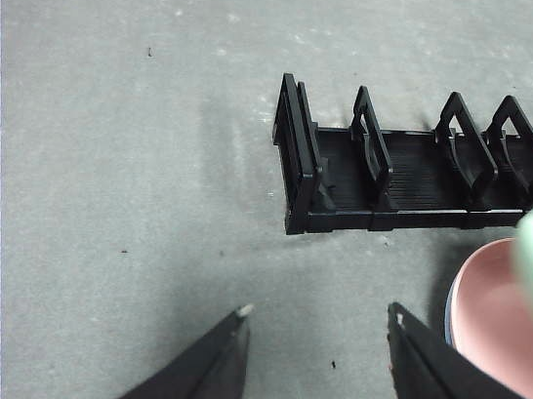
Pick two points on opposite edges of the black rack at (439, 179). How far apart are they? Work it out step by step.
Actual size ≈ 12.8 cm
Opposite edges: (448, 97), (448, 226)
Size in pixels = 226 - 97 = 129 px
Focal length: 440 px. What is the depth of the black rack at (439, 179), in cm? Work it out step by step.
Depth = focal length × actual size / size in pixels = 440 × 12.8 / 129 = 43.7 cm
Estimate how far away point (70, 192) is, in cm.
35.9
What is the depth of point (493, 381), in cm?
8.2
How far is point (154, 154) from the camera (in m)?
0.399
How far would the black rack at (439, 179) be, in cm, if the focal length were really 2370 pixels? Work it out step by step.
Depth = focal length × actual size / size in pixels = 2370 × 12.8 / 129 = 235.2 cm
